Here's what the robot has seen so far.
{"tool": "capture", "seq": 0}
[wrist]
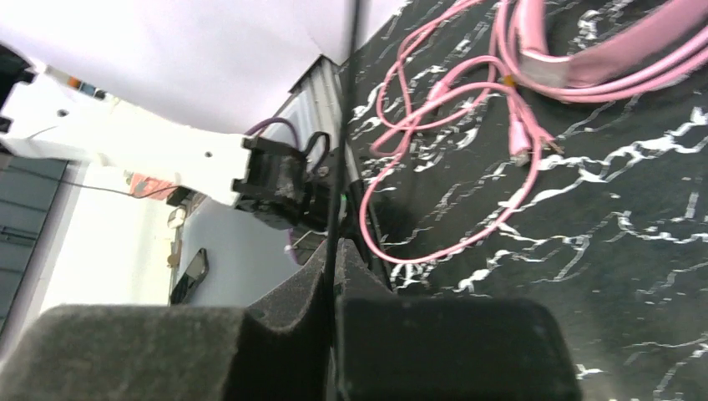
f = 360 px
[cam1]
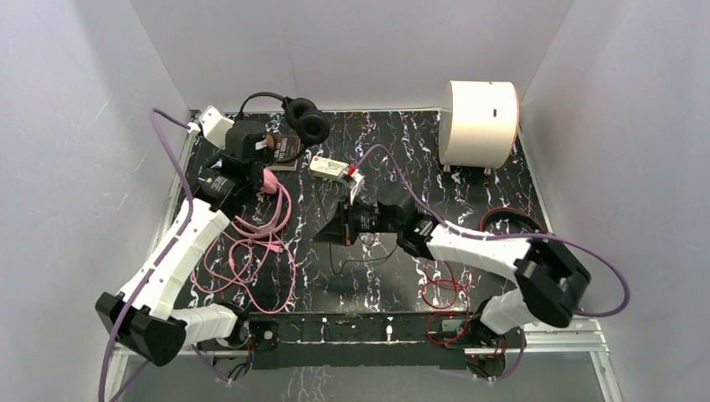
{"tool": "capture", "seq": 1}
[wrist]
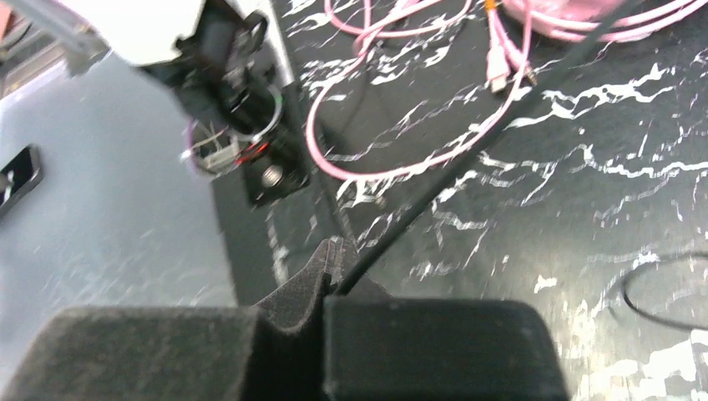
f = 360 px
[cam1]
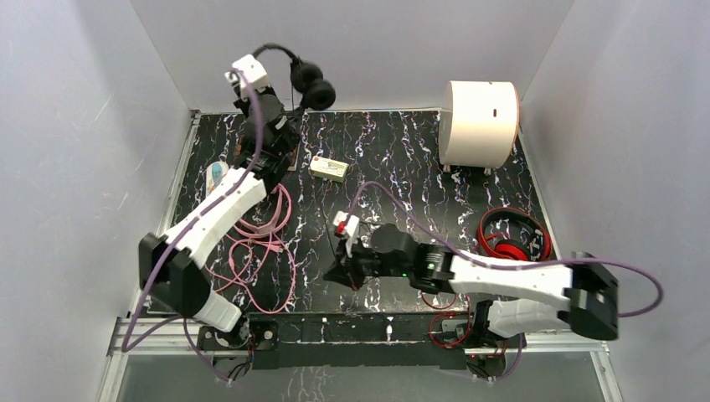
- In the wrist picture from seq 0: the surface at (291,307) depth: 8 cm
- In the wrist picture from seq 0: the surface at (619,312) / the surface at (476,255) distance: 11 cm
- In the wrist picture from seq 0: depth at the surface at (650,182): 25 cm
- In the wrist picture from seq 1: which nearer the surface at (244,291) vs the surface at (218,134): the surface at (244,291)
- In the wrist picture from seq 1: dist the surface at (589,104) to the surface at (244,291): 34 cm
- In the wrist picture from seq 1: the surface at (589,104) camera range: 29 cm
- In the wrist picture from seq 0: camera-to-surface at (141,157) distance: 33 cm
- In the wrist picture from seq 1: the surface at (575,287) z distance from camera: 26 cm
